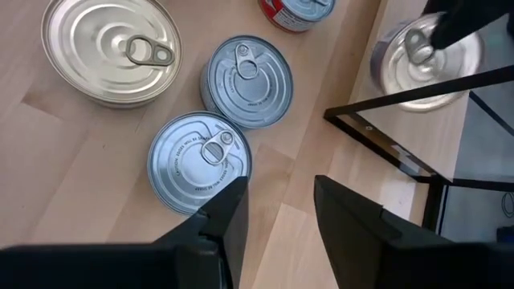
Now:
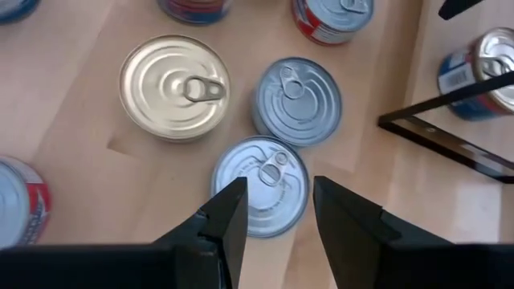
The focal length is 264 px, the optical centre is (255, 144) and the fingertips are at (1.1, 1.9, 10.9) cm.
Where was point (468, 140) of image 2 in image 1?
[398, 141]
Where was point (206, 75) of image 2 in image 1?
[154, 36]
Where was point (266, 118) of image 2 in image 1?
[215, 94]
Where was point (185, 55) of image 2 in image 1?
[131, 10]
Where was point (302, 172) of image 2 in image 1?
[246, 154]
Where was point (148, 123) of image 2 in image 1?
[79, 79]
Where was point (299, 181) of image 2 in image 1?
[242, 162]
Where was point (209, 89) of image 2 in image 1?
[156, 53]
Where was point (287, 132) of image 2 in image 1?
[235, 111]
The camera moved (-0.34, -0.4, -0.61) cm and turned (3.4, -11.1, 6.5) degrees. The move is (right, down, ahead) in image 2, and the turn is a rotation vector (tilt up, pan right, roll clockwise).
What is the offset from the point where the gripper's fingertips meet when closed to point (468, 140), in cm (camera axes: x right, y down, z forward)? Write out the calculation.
In image 1: (398, 141)
Lens distortion: small
With the camera's turn undone = (398, 141) rotated by (-3.4, 11.1, -6.5) degrees = (472, 136)
Parallax in x = 472 − 468 = 4 px, too small to triangulate
Depth by eye ≈ 27.0 cm
Right of the camera ≈ 22.1 cm
Down from the camera ≈ -0.4 cm
Offset = (right, down, depth) − fingertips = (22.1, -0.4, 27.0) − (1.1, 1.9, 10.9) = (21.0, -2.3, 16.1) cm
Is that point where the fingertips would close? no
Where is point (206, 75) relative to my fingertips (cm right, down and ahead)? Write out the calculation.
In image 1: (154, 36)
Lens distortion: small
With the camera's turn undone = (154, 36) rotated by (-3.4, 11.1, -6.5) degrees = (201, 68)
Parallax in y = 68 − 75 = -7 px, too small to triangulate
Depth by eye ≈ 21.6 cm
Right of the camera = (x − centre x) × depth ÷ focal length = (206 − 255) × 21.6 ÷ 264 = -4.0 cm
Down from the camera = (y − centre y) × depth ÷ focal length = (75 − 144) × 21.6 ÷ 264 = -5.6 cm
Offset = (right, down, depth) − fingertips = (-4.0, -5.6, 21.6) − (1.1, 1.9, 10.9) = (-5.1, -7.5, 10.7) cm
Is that point where the fingertips would close? no
